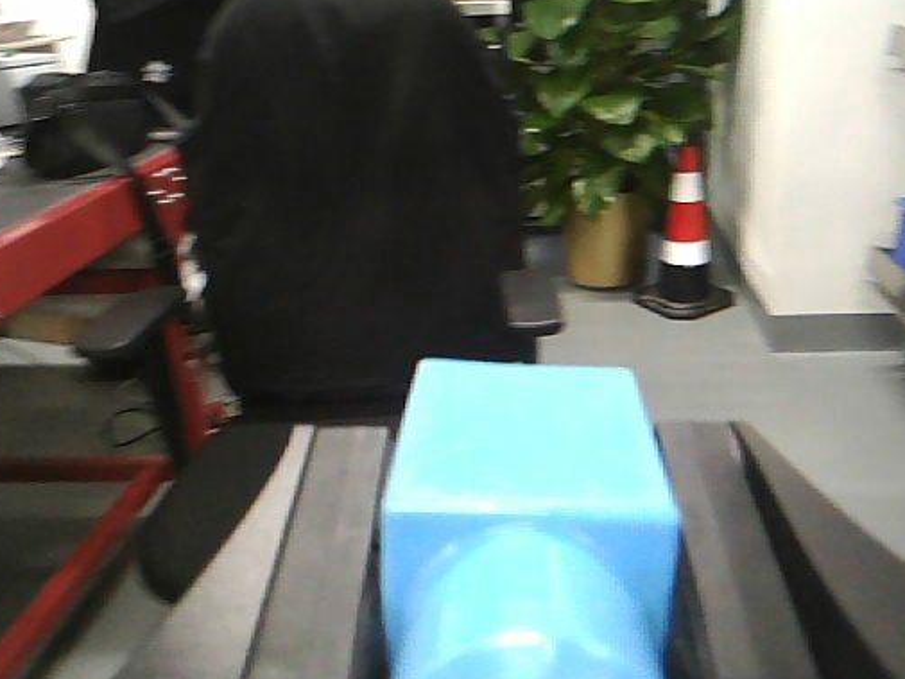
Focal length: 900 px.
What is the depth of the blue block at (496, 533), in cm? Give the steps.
Real span: about 2.9 cm
Endpoints: (382, 533), (680, 533)
Apparent span = 680 - 382 = 298 px
Distance = focal length * real span / apparent span = 900 * 2.9 / 298 = 8.8 cm
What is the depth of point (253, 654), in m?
0.076
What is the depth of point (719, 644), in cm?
7.9
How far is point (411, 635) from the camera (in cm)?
8.1
